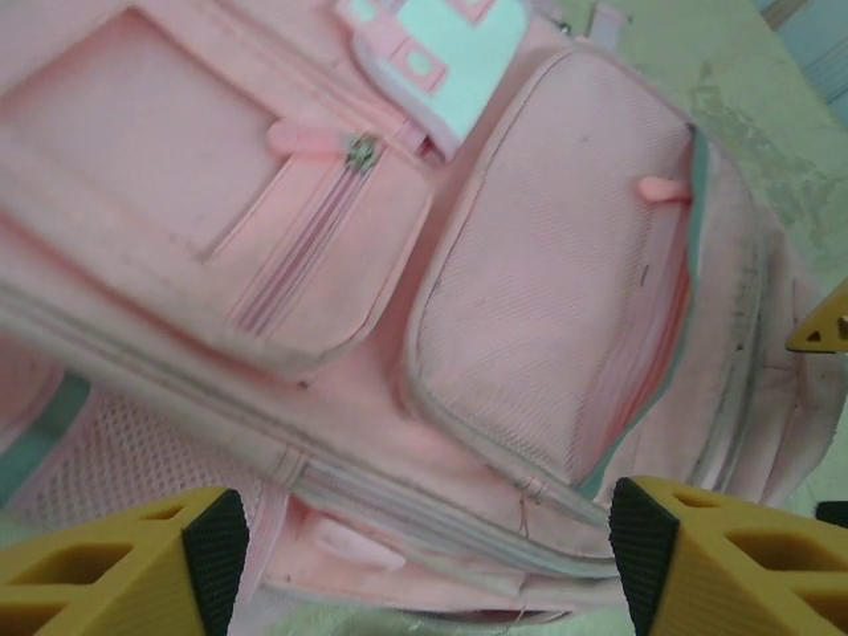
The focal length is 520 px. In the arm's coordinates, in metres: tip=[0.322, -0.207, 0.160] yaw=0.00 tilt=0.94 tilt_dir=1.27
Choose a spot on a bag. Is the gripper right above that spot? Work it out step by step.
Bag: pixel (428, 278)
Going straight down, the gripper lands at: (328, 520)
Gap right in the image ≈ 0.030 m
Gap up in the image ≈ 0.086 m
Image right, in the arm's axes = (cos(yaw), sin(yaw)) = (cos(0.00), sin(0.00)) = (1.000, 0.000)
Image up, in the arm's axes = (-sin(yaw), cos(yaw)) = (0.000, 1.000)
Move = gap right × image right + gap up × image up = 0.030 × (1.000, 0.000) + 0.086 × (0.000, 1.000) = (0.030, 0.086) m
Goal = tip + move = (0.322, -0.207) + (0.030, 0.086) = (0.352, -0.121) m
Length of the move = √(0.030² + 0.086²) = 0.091 m
Lined up (within 0.02 m)? 0.091 ≥ 0.02, so no
